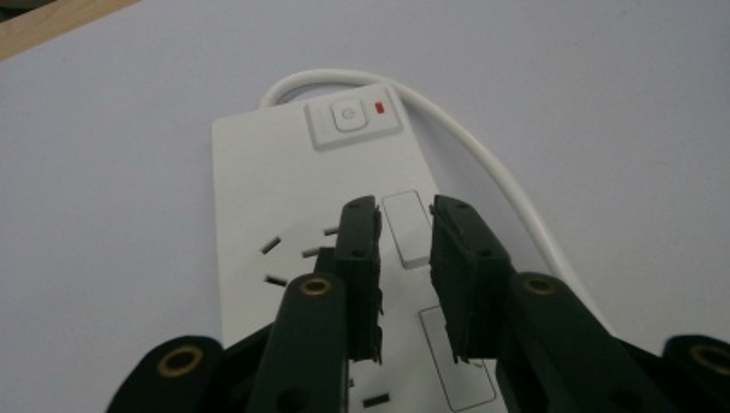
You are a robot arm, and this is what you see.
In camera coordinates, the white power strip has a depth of 15.5 cm.
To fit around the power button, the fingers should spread 1.3 cm.
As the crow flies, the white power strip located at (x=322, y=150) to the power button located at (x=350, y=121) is 1.8 cm.
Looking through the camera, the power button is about 16.0 cm away.
